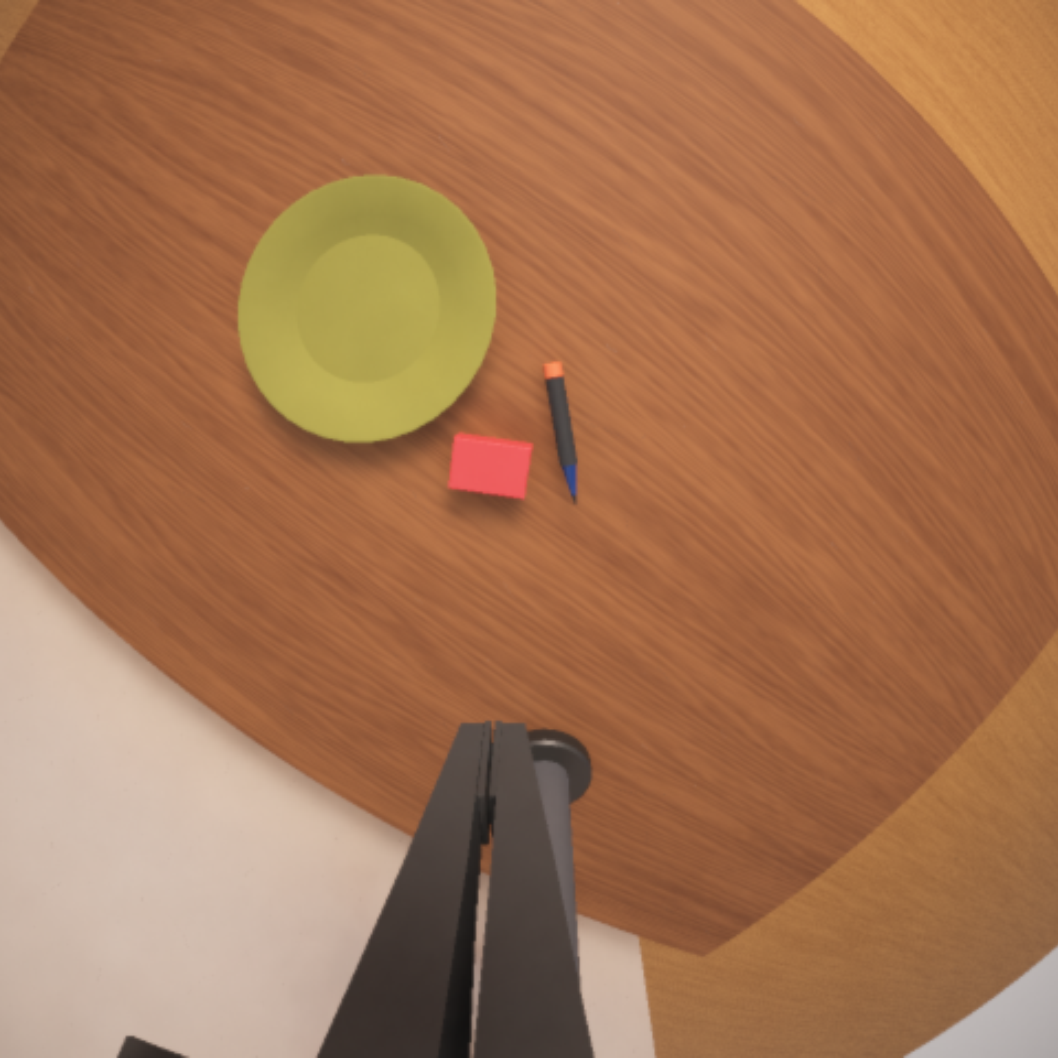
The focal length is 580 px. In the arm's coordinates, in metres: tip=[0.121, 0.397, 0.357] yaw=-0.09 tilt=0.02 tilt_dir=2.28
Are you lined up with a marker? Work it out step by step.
Marker: at (563, 424)
Spot straight below the gripper: (524, 487)
Gap right in the picture ≈ 0.028 m
Gap up in the picture ≈ 0.045 m
Picture right, in the arm's axes = (cos(yaw), sin(yaw)) = (cos(-0.09), sin(-0.09)) = (0.996, -0.090)
Picture up, in the arm's axes = (-sin(yaw), cos(yaw)) = (0.090, 0.996)
Move = gap right × picture right + gap up × picture up = 0.028 × (0.996, -0.090) + 0.045 × (0.090, 0.996) = (0.032, 0.042) m
Target = tip + move = (0.121, 0.397) + (0.032, 0.042) = (0.153, 0.439) m
Distance to move = √(0.032² + 0.042²) = 0.053 m
Lined up (within 0.02 m)? 0.053 ≥ 0.02, so no
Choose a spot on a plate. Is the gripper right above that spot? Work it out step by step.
Plate: at (366, 309)
Spot straight below the gripper: (524, 487)
Gap right in the picture ≈ -0.119 m
Gap up in the picture ≈ 0.134 m
Picture right, in the arm's axes = (cos(yaw), sin(yaw)) = (cos(-0.09), sin(-0.09)) = (0.996, -0.090)
Picture up, in the arm's axes = (-sin(yaw), cos(yaw)) = (0.090, 0.996)
Move = gap right × picture right + gap up × picture up = -0.119 × (0.996, -0.090) + 0.134 × (0.090, 0.996) = (-0.106, 0.144) m
Target = tip + move = (0.121, 0.397) + (-0.106, 0.144) = (0.015, 0.541) m
Distance to move = √((-0.106)² + 0.144²) = 0.179 m
Lined up (within 0.02 m)? 0.179 ≥ 0.02, so no
